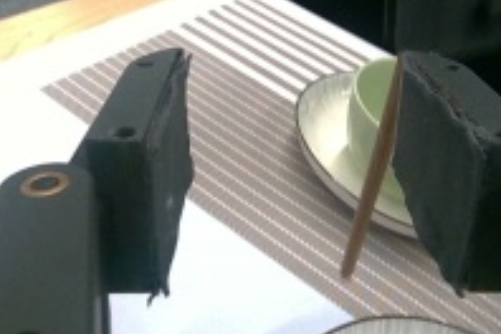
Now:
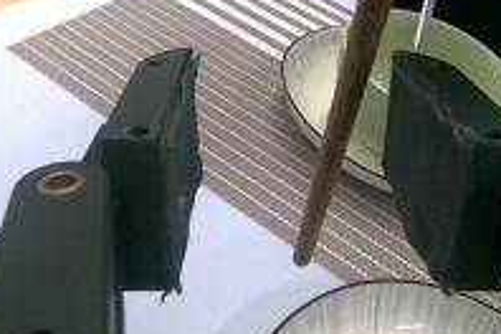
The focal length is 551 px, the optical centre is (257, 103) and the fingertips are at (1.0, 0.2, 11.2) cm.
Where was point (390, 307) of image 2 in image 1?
out of view
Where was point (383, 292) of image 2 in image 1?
[391, 327]
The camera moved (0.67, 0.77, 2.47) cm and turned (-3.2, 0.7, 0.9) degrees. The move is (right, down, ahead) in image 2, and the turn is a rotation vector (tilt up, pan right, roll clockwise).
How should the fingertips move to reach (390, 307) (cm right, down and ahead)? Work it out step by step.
In image 1: out of view, so can't triangulate
Depth ≈ 26.0 cm
Right of the camera = (x - centre x) × depth / focal length = (390 - 257) × 26.0 / 551 = 6.3 cm
Down from the camera = (y - centre y) × depth / focal length = (307 - 103) × 26.0 / 551 = 9.6 cm
From the fingertips = (right, down, depth) - fingertips = (6.3, 9.6, 26.0) - (1.0, 0.2, 11.2) = (5.3, 9.4, 14.8) cm
Would closing now pinch that exact spot? no
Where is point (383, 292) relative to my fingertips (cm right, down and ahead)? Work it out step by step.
In image 1: (391, 327)
Lens distortion: small
Without the rotation = (391, 327) rotated by (3.2, -0.7, -0.9) degrees = (384, 289)
Disparity in y = 289 - 292 = -3 px, too small to triangulate
Depth ≈ 25.7 cm
Right of the camera = (x - centre x) × depth / focal length = (383 - 257) × 25.7 / 551 = 5.9 cm
Down from the camera = (y - centre y) × depth / focal length = (292 - 103) × 25.7 / 551 = 8.8 cm
From the fingertips = (right, down, depth) - fingertips = (5.9, 8.8, 25.7) - (1.0, 0.2, 11.2) = (4.9, 8.6, 14.5) cm
Would closing now pinch that exact spot? no
